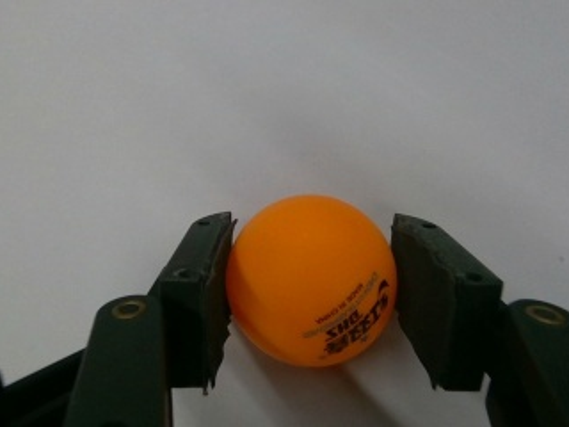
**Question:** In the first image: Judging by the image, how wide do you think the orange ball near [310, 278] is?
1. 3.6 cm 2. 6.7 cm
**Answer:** 1.

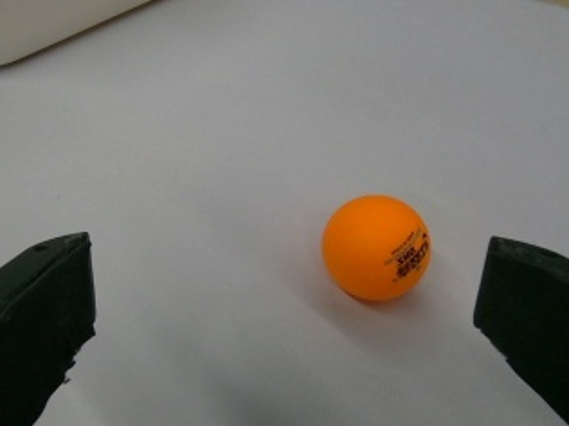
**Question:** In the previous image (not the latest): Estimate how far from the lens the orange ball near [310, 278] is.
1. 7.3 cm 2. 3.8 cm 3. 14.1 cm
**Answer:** 1.

